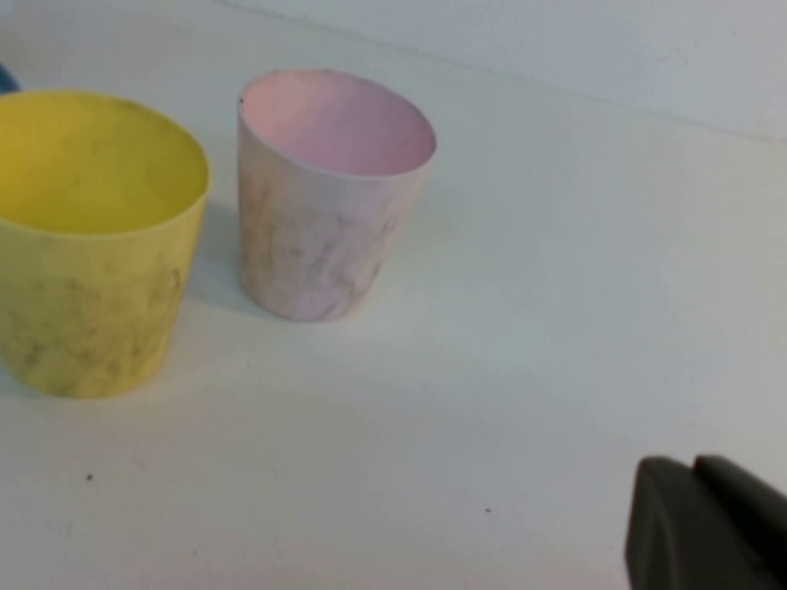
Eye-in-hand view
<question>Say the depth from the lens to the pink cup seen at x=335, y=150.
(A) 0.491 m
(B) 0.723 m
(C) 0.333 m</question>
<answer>(C) 0.333 m</answer>
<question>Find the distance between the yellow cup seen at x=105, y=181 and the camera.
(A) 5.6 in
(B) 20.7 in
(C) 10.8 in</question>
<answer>(C) 10.8 in</answer>
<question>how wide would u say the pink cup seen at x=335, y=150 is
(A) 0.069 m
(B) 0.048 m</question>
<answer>(A) 0.069 m</answer>
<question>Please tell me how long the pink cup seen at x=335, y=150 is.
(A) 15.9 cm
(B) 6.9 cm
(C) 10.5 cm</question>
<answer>(C) 10.5 cm</answer>
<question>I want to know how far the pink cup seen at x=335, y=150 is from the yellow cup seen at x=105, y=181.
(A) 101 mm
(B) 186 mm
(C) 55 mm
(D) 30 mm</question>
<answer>(A) 101 mm</answer>
